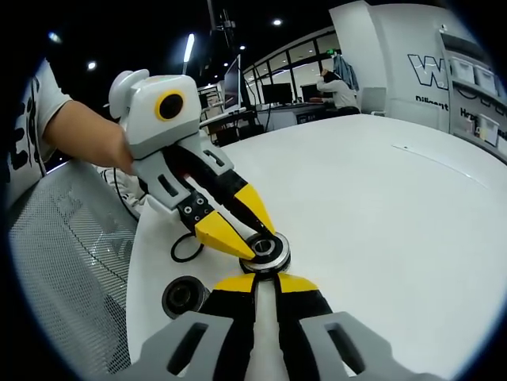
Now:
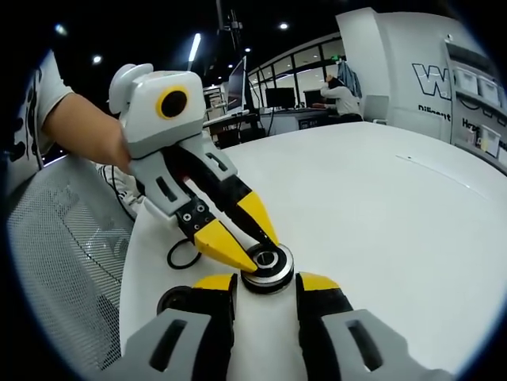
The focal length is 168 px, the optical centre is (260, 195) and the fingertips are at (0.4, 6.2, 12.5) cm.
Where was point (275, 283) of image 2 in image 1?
[271, 269]
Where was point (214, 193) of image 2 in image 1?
[212, 187]
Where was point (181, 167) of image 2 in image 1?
[181, 165]
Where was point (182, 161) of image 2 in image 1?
[181, 159]
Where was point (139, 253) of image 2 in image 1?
[144, 250]
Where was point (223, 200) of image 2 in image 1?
[221, 193]
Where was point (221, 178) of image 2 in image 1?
[218, 173]
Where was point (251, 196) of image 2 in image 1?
[247, 188]
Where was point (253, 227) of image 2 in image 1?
[250, 217]
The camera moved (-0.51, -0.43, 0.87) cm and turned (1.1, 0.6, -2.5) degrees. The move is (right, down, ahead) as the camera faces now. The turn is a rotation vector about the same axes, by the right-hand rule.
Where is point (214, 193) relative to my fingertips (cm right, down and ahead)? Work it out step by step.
In image 1: (212, 187)
Lens distortion: small
With the camera's turn undone = (212, 187) rotated by (-1.1, -0.6, 2.5) degrees = (210, 188)
Shift in y = 188 − 193 = -5 px, too small to triangulate
Estimated depth ≈ 13.9 cm
Right of the camera ≈ -4.0 cm
Down from the camera ≈ -0.2 cm
Offset = (right, down, depth) − fingertips = (-4.0, -0.2, 13.9) − (0.4, 6.2, 12.5) = (-4.4, -6.4, 1.4) cm
Between the fingers? no
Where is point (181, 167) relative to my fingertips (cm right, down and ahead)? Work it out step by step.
In image 1: (181, 165)
Lens distortion: small
With the camera's turn undone = (181, 165) rotated by (-1.1, -0.6, 2.5) degrees = (180, 165)
Shift in y = 165 − 167 = -2 px, too small to triangulate
Estimated depth ≈ 14.4 cm
Right of the camera ≈ -7.4 cm
Down from the camera ≈ -2.6 cm
Offset = (right, down, depth) − fingertips = (-7.4, -2.6, 14.4) − (0.4, 6.2, 12.5) = (-7.8, -8.8, 1.9) cm
Between the fingers? no
